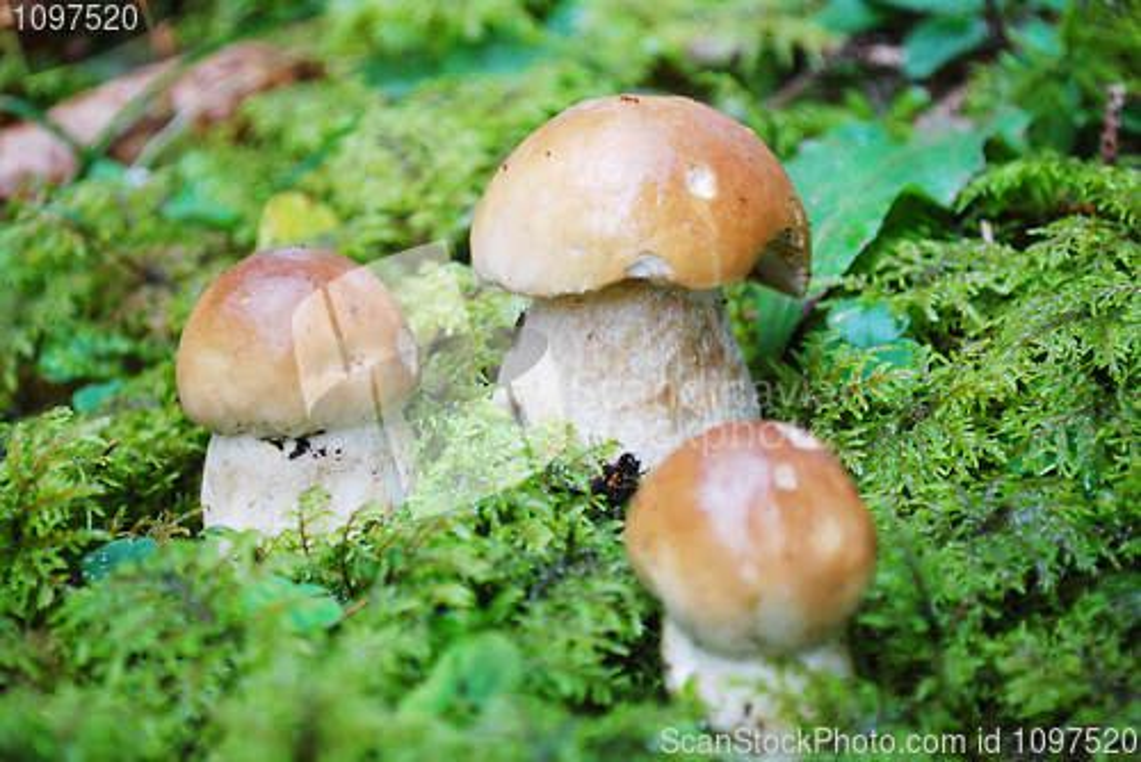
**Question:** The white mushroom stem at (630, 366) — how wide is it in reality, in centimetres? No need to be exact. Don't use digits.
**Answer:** Five centimetres.

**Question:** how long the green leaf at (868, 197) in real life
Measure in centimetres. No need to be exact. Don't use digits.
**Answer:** Ten centimetres.

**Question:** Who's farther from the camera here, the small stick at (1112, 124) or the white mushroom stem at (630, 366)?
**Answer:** The small stick.

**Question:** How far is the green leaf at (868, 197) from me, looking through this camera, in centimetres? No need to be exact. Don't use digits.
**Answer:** Twenty-five centimetres.

